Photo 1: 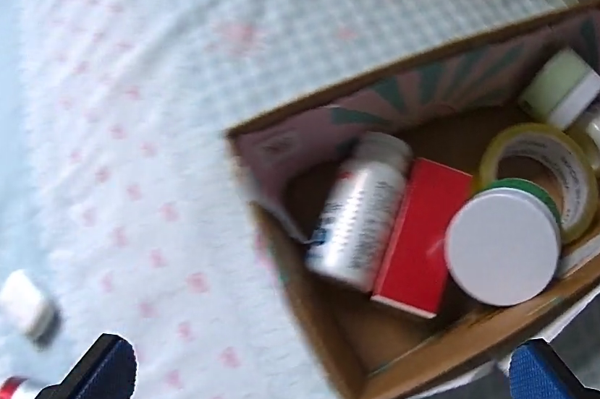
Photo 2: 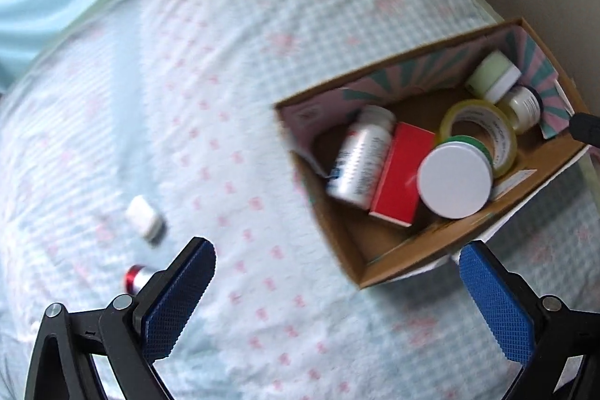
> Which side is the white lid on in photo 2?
Right.
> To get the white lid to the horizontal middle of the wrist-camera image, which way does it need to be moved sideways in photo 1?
Left.
